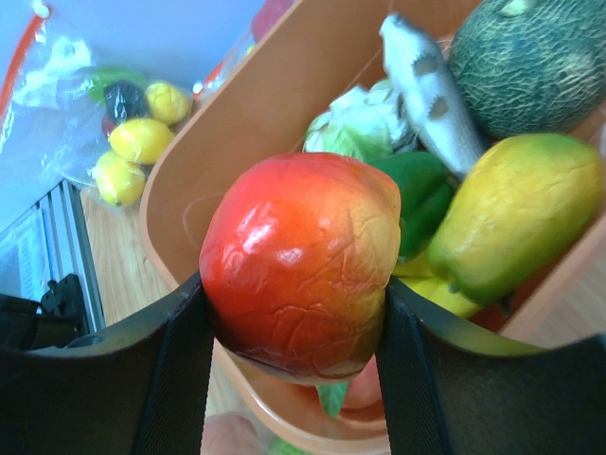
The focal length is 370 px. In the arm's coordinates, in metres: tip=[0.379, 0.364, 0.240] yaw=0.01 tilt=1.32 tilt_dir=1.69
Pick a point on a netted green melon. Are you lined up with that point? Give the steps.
Netted green melon: pixel (535, 62)
Spot straight below the gripper: (296, 276)
Error right in the image ≈ 0.134 m
Error up in the image ≈ 0.156 m
Image right, in the arm's axes = (cos(yaw), sin(yaw)) = (cos(0.01), sin(0.01)) = (1.000, 0.010)
Image up, in the arm's axes = (-sin(yaw), cos(yaw)) = (-0.010, 1.000)
Move = error right × image right + error up × image up = 0.134 × (1.000, 0.010) + 0.156 × (-0.010, 1.000) = (0.132, 0.157) m
New position = tip + move = (0.379, 0.364) + (0.132, 0.157) = (0.511, 0.521) m
Length of the move = √(0.132² + 0.157²) = 0.205 m
Lined up (within 0.02 m)? 0.205 ≥ 0.02, so no
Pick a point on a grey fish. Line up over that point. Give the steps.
Grey fish: pixel (431, 90)
Spot straight below the gripper: (296, 276)
Error right in the image ≈ 0.068 m
Error up in the image ≈ 0.152 m
Image right, in the arm's axes = (cos(yaw), sin(yaw)) = (cos(0.01), sin(0.01)) = (1.000, 0.010)
Image up, in the arm's axes = (-sin(yaw), cos(yaw)) = (-0.010, 1.000)
Move = error right × image right + error up × image up = 0.068 × (1.000, 0.010) + 0.152 × (-0.010, 1.000) = (0.066, 0.153) m
New position = tip + move = (0.379, 0.364) + (0.066, 0.153) = (0.445, 0.517) m
Length of the move = √(0.066² + 0.153²) = 0.167 m
Lined up before moving (within 0.02 m)? 0.167 ≥ 0.02, so no
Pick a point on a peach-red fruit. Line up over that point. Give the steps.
Peach-red fruit: pixel (298, 256)
Spot straight below the gripper: (296, 276)
Error right in the image ≈ 0.021 m
Error up in the image ≈ -0.010 m (measured in the arm's xy plane; from this camera angle, the point appears above the landing spot)
Image right, in the arm's axes = (cos(yaw), sin(yaw)) = (cos(0.01), sin(0.01)) = (1.000, 0.010)
Image up, in the arm's axes = (-sin(yaw), cos(yaw)) = (-0.010, 1.000)
Move = error right × image right + error up × image up = 0.021 × (1.000, 0.010) + (-0.010) × (-0.010, 1.000) = (0.021, -0.010) m
New position = tip + move = (0.379, 0.364) + (0.021, -0.010) = (0.400, 0.354) m
Length of the move = √(0.021² + (-0.010)²) = 0.023 m
Lined up before moving (within 0.02 m)? 0.023 ≥ 0.02, so no
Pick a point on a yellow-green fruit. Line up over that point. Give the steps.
Yellow-green fruit: pixel (516, 218)
Spot straight below the gripper: (296, 276)
Error right in the image ≈ 0.093 m
Error up in the image ≈ 0.035 m
Image right, in the arm's axes = (cos(yaw), sin(yaw)) = (cos(0.01), sin(0.01)) = (1.000, 0.010)
Image up, in the arm's axes = (-sin(yaw), cos(yaw)) = (-0.010, 1.000)
Move = error right × image right + error up × image up = 0.093 × (1.000, 0.010) + 0.035 × (-0.010, 1.000) = (0.093, 0.036) m
New position = tip + move = (0.379, 0.364) + (0.093, 0.036) = (0.472, 0.400) m
Length of the move = √(0.093² + 0.036²) = 0.100 m
Lined up before moving (within 0.02 m)? 0.100 ≥ 0.02, so no
